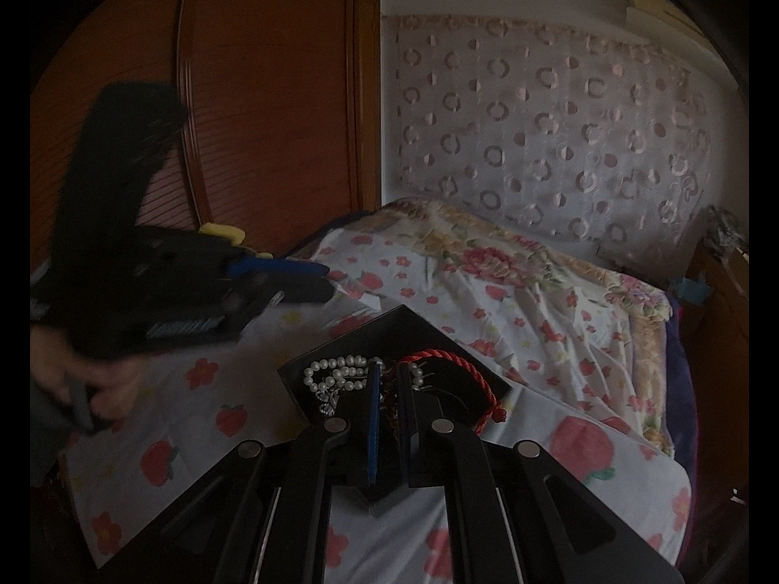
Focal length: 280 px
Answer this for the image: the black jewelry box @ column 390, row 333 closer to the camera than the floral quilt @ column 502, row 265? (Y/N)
Y.
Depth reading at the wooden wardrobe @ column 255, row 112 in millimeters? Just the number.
652
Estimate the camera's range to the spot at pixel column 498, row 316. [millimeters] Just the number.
706
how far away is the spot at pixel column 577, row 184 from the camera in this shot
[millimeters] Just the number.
1327
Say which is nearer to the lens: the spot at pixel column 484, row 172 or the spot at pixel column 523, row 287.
spot at pixel column 523, row 287
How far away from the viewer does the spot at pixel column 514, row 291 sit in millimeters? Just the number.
807
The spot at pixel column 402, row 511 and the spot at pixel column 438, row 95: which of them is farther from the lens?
spot at pixel column 438, row 95
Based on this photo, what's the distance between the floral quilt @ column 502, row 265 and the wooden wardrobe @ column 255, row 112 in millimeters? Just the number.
1000
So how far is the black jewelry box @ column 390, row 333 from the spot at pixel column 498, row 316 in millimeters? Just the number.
539
